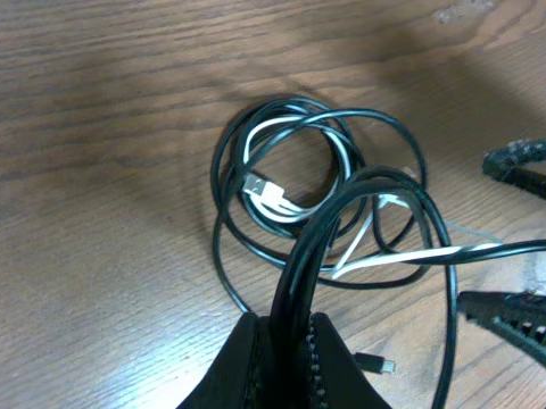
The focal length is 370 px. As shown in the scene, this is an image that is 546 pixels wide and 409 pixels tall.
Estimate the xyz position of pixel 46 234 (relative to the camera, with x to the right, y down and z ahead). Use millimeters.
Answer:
(-132, 18, 219)

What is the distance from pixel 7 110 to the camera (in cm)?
22.3

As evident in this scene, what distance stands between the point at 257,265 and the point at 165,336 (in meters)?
0.073

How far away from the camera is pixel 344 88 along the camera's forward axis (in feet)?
0.975

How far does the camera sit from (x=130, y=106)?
24.5cm

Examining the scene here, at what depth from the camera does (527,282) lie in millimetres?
324

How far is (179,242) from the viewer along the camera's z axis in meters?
0.240

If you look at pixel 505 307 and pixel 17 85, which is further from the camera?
pixel 17 85

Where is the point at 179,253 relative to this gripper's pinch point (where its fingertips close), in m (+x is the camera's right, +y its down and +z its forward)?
(-0.062, -0.002, 0.144)

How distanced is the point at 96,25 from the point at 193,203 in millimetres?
135

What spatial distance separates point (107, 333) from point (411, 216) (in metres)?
0.233

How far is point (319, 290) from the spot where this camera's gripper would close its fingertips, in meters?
0.173

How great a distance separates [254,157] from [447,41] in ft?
0.774

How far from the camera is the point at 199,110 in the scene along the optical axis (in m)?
0.259

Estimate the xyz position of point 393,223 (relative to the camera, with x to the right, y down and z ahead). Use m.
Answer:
(0.096, 0.015, 0.290)

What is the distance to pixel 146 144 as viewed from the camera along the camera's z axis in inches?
9.60

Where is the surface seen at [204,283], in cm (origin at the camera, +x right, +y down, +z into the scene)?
(-4.4, 5.1, 24.1)

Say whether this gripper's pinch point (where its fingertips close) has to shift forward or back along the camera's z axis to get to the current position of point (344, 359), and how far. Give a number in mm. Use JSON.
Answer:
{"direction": "back", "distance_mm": 26}

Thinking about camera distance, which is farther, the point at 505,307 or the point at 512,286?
the point at 512,286

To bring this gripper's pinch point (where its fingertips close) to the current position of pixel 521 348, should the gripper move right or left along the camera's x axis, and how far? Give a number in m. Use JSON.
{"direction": "right", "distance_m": 0.102}

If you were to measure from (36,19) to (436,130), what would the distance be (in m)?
0.309

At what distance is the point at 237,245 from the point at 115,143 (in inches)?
4.02

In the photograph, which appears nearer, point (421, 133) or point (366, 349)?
point (366, 349)

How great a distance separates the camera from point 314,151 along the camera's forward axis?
0.280 meters

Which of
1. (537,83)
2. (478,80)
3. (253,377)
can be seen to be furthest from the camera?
(537,83)

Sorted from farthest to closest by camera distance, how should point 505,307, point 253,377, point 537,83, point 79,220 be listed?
point 537,83 > point 79,220 > point 505,307 > point 253,377

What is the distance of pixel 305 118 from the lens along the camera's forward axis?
26.4cm
